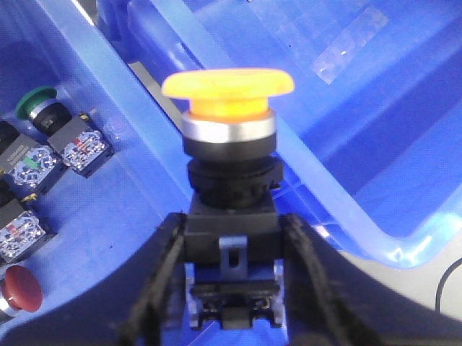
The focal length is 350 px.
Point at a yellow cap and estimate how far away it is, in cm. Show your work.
Position in the image: (229, 95)
Edges: (177, 98), (282, 93)
Apparent span = √((282 - 177)² + (98 - 93)²) = 105 px
True span ≈ 3.1 cm
Depth = focal length × true span / apparent span = 350 × 3.1 / 105 = 10.3 cm
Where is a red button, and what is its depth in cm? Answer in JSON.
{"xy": [22, 288], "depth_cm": 27.1}
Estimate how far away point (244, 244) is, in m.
0.104
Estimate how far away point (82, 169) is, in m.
0.308
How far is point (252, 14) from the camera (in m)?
0.438
